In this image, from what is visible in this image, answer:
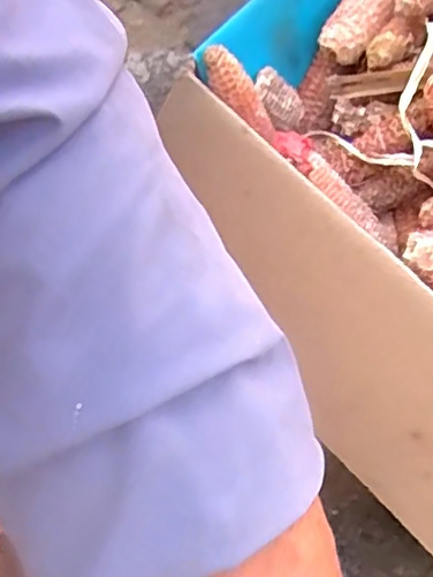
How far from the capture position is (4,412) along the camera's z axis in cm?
14.0

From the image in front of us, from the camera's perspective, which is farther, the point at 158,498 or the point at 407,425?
the point at 407,425

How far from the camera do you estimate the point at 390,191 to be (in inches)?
15.67

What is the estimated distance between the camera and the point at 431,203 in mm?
384

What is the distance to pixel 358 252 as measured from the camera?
33.1 centimetres

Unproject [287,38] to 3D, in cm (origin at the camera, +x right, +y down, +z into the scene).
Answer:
(4.4, -15.4, 42.1)

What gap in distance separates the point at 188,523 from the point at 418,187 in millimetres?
313

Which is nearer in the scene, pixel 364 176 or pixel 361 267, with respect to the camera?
pixel 361 267

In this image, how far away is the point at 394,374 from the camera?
0.336 meters

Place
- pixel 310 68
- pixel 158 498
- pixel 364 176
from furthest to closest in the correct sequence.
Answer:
pixel 310 68
pixel 364 176
pixel 158 498

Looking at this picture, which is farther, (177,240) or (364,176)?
(364,176)

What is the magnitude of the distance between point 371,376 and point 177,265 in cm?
22.6

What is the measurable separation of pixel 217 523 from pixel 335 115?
327 mm

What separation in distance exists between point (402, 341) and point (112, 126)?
0.221 metres

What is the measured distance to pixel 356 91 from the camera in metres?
0.412

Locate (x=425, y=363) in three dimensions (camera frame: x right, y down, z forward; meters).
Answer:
(0.104, 0.037, 0.324)

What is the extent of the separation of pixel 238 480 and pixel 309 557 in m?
0.028

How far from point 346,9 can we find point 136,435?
0.352 meters

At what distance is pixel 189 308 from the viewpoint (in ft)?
0.459

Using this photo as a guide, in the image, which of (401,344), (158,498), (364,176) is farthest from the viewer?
(364,176)

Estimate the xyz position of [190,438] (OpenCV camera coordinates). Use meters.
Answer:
(-0.005, 0.031, 0.134)

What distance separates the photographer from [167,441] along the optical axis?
132 mm

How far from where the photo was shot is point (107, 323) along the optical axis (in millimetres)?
133
